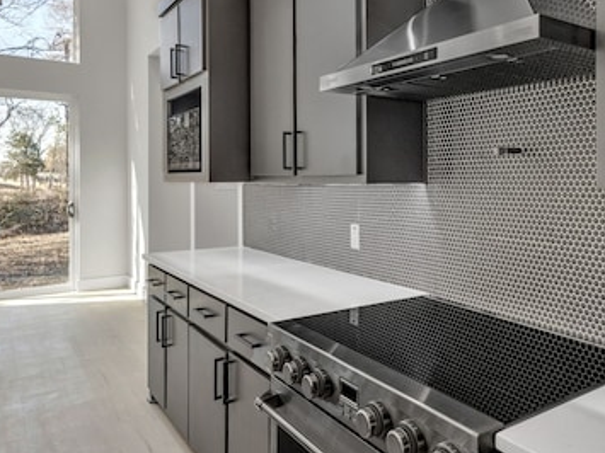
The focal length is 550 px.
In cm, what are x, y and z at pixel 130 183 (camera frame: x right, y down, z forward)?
(-197, -53, 689)

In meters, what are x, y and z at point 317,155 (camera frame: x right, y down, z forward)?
(0.07, -0.29, 2.26)

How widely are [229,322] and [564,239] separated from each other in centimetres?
129

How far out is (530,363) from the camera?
1.37 meters

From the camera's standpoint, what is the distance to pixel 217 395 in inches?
93.9

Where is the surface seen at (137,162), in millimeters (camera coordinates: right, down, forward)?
(-1825, -739, 6624)

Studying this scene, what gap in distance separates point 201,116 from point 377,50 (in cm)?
155

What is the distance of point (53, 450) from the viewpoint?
3109mm

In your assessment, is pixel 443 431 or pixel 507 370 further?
pixel 507 370

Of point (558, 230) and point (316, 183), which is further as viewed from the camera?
point (316, 183)

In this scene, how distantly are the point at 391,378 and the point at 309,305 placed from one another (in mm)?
749

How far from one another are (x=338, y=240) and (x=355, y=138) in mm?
834

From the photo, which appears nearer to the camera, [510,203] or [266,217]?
[510,203]

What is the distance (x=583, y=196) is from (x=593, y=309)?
1.07 feet

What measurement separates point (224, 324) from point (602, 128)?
163cm

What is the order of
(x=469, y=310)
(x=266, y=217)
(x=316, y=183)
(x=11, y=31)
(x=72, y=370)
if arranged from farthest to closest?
(x=11, y=31) > (x=72, y=370) > (x=266, y=217) > (x=316, y=183) > (x=469, y=310)

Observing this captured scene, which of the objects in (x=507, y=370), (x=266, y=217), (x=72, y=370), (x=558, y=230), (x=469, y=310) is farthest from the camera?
(x=72, y=370)

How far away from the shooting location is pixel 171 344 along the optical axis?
120 inches

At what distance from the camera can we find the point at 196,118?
10.2ft

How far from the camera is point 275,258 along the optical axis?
127 inches

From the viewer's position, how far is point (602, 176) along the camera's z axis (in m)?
1.12

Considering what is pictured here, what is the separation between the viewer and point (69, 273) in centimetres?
700

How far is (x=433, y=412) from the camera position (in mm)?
1147
